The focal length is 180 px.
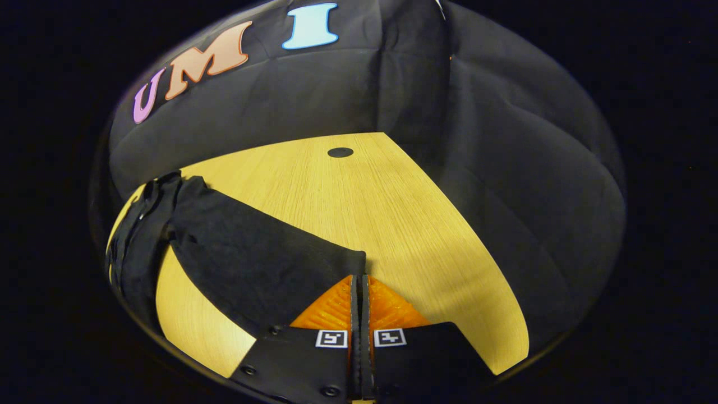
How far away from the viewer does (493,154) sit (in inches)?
17.80

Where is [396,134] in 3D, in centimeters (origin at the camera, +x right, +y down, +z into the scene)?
(13.6, -31.8, 54.6)

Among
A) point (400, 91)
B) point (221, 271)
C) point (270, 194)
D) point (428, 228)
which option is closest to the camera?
point (221, 271)

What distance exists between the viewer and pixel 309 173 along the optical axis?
32.4 cm

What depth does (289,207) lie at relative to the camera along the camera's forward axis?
0.247 meters

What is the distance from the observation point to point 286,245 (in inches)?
7.53

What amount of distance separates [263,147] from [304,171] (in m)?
0.278

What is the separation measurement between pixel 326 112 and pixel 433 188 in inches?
15.70

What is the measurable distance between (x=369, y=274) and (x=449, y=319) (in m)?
0.094

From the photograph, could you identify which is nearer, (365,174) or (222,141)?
(365,174)

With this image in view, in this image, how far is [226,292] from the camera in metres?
0.137

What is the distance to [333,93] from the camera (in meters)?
0.406

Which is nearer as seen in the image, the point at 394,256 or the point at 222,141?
the point at 394,256

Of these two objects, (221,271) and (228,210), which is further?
(228,210)

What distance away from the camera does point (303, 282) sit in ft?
0.515

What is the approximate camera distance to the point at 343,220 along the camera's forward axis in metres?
0.226

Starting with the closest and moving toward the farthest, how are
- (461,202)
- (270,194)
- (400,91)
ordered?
(270,194), (400,91), (461,202)

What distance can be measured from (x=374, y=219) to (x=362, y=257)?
68 mm

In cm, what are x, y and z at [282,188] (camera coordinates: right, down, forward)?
(-12.0, -5.8, 28.6)

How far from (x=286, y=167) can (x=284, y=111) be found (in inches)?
9.81

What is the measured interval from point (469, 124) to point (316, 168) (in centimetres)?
56.6

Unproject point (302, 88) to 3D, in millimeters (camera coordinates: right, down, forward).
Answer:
(-150, -412, 377)

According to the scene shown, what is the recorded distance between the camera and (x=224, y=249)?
17.8 cm
